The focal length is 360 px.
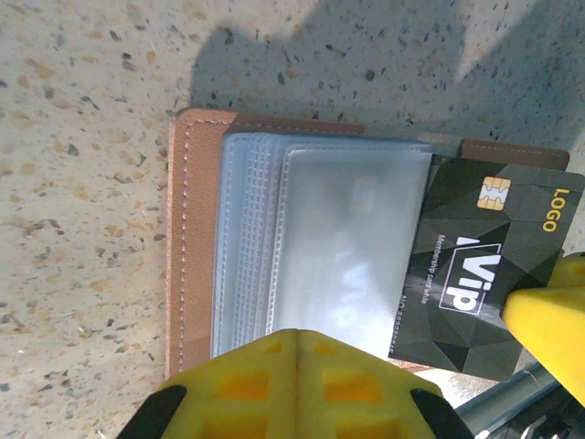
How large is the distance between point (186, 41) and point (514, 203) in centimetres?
11.1

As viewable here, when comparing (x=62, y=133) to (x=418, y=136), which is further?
(x=418, y=136)

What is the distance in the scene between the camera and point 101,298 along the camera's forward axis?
0.300 feet

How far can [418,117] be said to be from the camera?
0.125 m

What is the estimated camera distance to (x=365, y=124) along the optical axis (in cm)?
11.5

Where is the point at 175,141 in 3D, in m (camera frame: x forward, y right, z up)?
(0.086, -0.029, 0.019)

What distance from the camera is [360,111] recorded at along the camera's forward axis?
4.41 inches

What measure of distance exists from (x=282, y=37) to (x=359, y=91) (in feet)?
0.099

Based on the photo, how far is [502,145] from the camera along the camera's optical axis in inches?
5.22

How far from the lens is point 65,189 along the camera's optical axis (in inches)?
3.13

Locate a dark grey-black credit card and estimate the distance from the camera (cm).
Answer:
[484, 265], 12.6 cm

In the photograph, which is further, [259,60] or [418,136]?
[418,136]

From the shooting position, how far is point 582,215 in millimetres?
222

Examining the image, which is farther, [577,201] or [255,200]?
[577,201]

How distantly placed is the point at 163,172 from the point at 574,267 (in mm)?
151

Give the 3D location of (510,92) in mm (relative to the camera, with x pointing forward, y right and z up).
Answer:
(146, 91, 52)

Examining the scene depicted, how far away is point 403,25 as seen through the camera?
0.109 metres

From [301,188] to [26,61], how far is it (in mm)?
64
